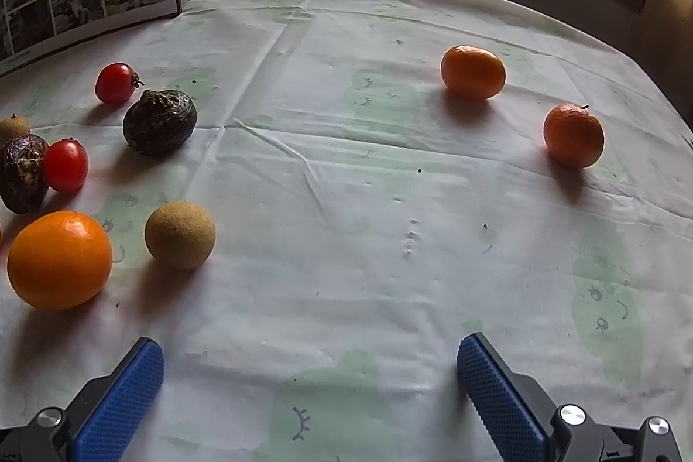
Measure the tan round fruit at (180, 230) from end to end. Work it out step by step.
Real span ≈ 2.4 cm
Edges: (172, 268), (187, 202)
Apparent span = √((187 − 172)² + (268 − 202)²) = 68 px
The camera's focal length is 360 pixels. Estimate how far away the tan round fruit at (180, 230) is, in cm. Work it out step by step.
Distance = focal length × real span ÷ apparent span = 360 × 2.4 ÷ 68 = 12.7 cm
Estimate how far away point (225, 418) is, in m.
0.100
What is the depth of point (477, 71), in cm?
18.2
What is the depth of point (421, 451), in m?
0.092
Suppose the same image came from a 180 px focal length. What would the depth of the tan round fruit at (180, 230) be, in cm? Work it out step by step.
Distance = focal length × real span ÷ apparent span = 180 × 2.4 ÷ 68 = 6.4 cm
